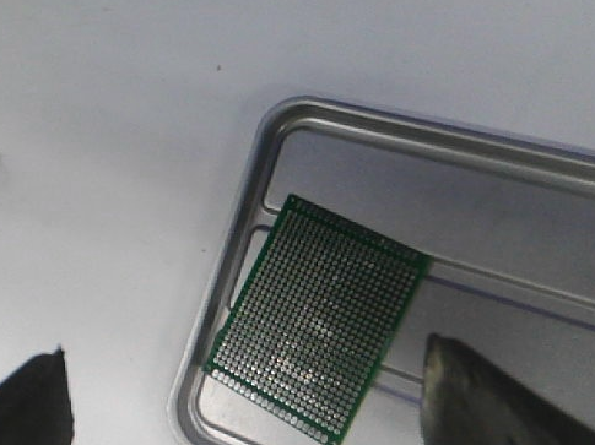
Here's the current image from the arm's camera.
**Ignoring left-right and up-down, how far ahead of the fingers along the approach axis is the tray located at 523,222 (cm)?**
9.3 centimetres

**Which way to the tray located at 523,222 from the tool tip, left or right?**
right

